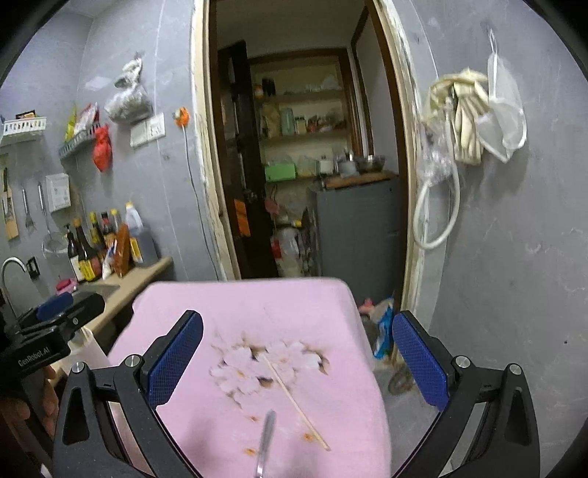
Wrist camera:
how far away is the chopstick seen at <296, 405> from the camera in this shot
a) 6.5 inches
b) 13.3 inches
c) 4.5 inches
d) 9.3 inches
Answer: d) 9.3 inches
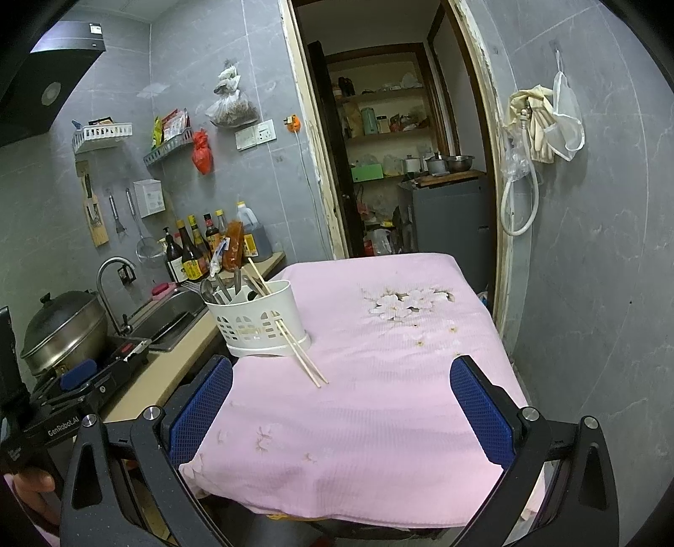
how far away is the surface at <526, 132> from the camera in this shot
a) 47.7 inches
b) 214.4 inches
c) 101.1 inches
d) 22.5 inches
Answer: d) 22.5 inches
